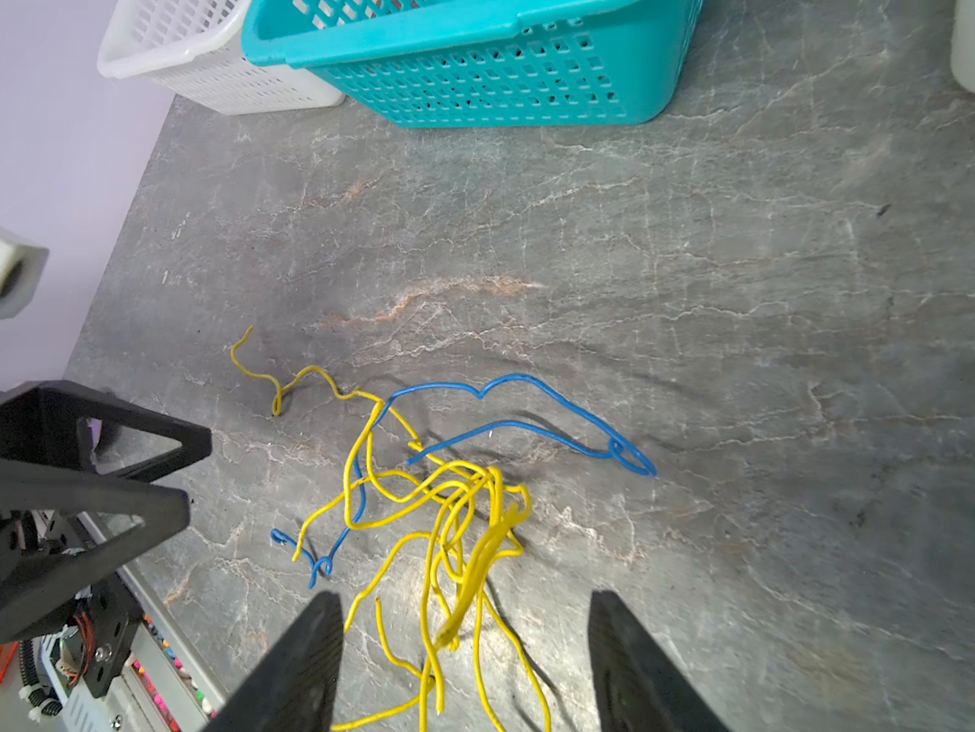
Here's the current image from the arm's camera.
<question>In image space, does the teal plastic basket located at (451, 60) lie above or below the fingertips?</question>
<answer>Above</answer>
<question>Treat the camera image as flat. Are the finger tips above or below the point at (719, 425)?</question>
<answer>Below</answer>
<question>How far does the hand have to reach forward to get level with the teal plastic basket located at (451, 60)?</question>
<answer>18.6 centimeters</answer>
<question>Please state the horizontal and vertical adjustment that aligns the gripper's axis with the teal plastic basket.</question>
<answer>Left by 0.3 centimeters, up by 11.7 centimeters</answer>
